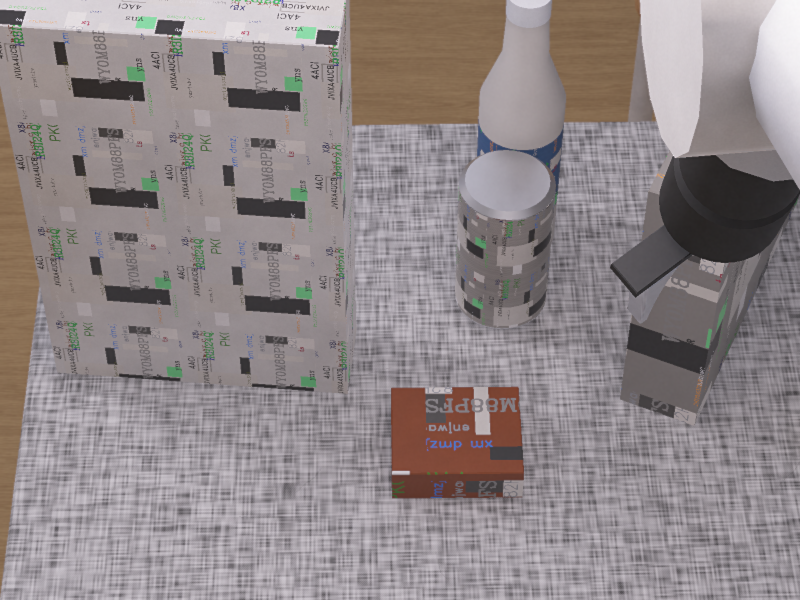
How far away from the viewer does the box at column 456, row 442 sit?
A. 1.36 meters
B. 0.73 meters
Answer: A
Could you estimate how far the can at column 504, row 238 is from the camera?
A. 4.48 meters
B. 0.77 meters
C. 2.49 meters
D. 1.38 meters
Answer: D
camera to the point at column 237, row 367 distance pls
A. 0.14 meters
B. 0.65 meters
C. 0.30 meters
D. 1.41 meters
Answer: D
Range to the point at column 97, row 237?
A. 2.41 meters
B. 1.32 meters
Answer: B
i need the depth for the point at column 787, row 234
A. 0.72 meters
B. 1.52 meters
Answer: B
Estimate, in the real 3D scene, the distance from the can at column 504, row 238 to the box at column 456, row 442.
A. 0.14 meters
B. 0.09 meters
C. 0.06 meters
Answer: A
